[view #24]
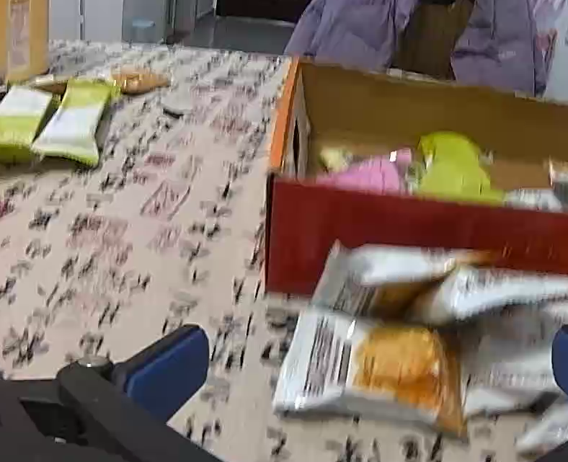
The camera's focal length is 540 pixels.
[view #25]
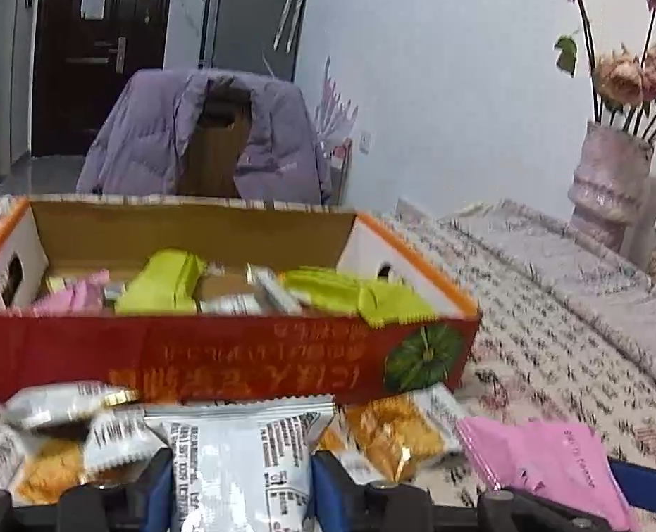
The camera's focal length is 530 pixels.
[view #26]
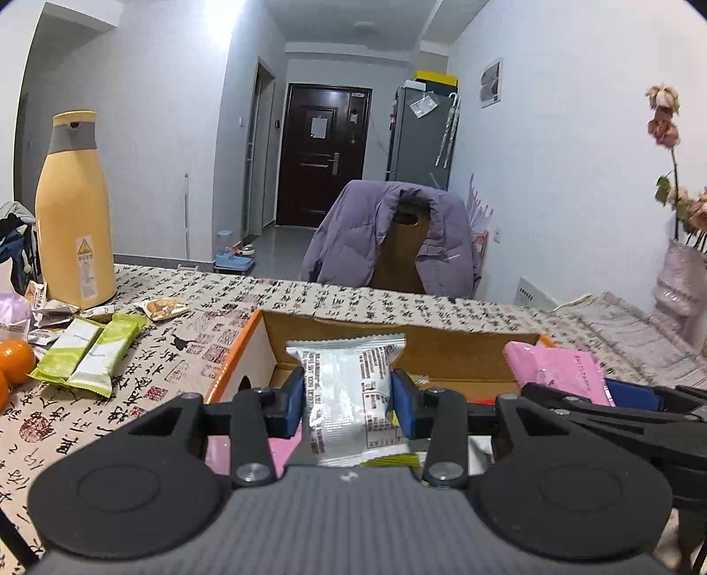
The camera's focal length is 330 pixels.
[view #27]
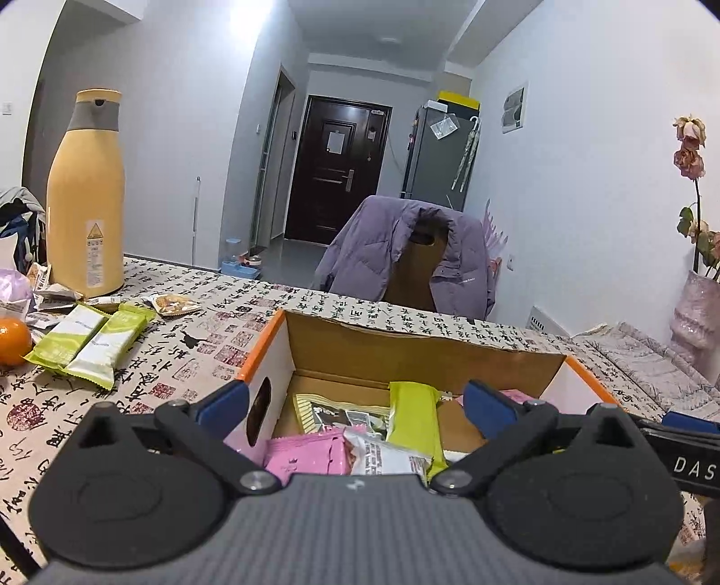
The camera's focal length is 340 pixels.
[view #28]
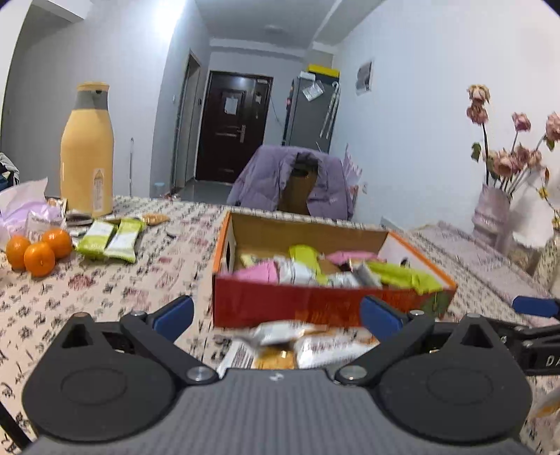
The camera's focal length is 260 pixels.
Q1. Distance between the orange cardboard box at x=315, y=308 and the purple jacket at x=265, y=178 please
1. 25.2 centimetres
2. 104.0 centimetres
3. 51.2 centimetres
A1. 2

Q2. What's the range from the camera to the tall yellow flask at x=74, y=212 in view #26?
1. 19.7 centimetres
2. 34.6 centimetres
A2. 2

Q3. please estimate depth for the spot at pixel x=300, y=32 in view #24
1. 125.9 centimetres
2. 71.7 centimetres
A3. 1

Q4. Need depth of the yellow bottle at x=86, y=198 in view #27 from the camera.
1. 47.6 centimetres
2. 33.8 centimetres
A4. 2

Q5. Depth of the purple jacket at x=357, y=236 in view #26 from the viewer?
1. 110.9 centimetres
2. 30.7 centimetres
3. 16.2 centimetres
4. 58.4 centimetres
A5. 1

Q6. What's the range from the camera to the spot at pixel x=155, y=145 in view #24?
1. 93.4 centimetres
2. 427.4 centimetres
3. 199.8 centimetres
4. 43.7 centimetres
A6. 4

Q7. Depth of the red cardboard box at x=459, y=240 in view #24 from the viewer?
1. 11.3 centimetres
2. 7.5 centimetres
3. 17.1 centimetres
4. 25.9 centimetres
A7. 4

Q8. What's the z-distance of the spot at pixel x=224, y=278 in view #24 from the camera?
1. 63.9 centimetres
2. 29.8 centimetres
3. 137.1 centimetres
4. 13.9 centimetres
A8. 2

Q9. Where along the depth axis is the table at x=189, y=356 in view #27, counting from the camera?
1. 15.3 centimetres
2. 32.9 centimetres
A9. 2

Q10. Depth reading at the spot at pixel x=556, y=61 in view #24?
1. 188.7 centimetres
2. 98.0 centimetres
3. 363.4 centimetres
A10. 1

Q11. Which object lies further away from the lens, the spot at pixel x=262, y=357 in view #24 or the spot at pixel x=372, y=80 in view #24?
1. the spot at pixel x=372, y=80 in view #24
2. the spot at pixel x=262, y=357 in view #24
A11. 1

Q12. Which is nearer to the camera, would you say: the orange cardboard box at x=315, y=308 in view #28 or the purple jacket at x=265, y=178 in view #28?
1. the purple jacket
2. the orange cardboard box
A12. 2

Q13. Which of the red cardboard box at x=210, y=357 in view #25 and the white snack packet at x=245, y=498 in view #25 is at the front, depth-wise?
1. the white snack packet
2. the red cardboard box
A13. 1

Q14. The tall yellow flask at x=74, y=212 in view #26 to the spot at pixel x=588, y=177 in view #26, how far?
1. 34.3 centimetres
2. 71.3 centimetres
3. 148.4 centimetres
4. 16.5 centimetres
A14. 3

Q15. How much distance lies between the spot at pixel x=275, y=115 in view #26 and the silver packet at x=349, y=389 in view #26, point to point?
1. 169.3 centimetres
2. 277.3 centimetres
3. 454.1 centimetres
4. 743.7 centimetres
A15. 3

